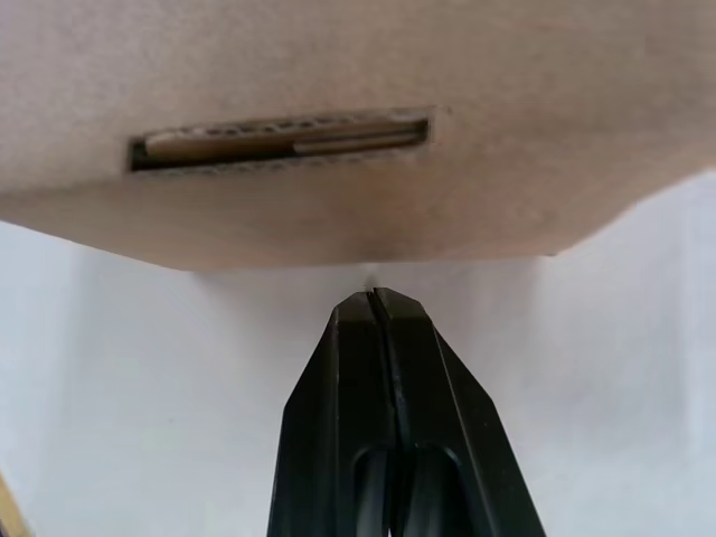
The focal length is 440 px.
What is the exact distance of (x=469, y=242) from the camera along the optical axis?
81mm

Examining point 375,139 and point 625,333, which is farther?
point 625,333

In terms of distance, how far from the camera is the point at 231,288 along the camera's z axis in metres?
0.103

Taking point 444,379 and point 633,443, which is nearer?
point 444,379

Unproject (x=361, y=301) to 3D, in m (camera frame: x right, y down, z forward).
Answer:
(0.002, 0.006, 0.081)

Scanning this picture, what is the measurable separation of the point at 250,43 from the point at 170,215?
0.085 ft

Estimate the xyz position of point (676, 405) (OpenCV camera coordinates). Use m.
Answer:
(0.064, 0.027, 0.086)

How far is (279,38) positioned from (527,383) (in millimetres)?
79

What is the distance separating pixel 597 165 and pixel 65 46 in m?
0.064

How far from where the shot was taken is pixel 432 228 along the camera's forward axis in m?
0.070

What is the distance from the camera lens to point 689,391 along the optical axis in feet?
0.282

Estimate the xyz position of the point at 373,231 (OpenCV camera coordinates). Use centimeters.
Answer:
(0.3, -0.6, 7.0)

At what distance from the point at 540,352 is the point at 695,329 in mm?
30

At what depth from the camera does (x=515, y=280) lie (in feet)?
0.306

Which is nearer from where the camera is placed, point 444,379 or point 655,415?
point 444,379

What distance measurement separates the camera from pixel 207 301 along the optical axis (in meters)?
0.104

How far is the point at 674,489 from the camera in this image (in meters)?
0.085

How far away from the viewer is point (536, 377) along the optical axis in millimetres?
91

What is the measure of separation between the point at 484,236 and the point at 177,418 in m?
0.081

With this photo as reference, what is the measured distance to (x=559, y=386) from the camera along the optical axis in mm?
90
